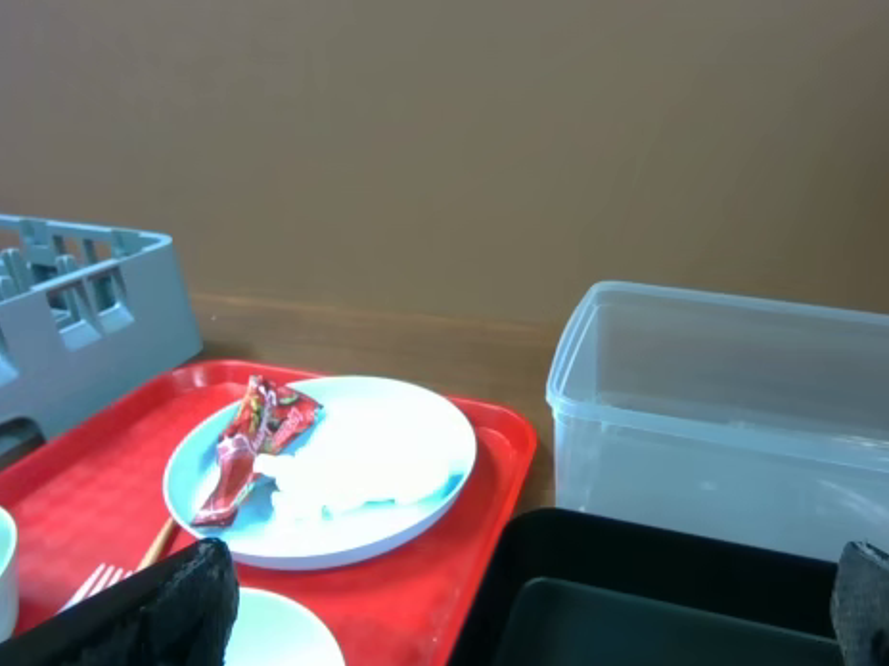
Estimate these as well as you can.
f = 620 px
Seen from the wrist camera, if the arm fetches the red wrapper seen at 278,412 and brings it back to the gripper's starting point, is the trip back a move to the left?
no
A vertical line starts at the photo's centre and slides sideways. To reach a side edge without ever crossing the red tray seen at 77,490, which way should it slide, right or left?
right
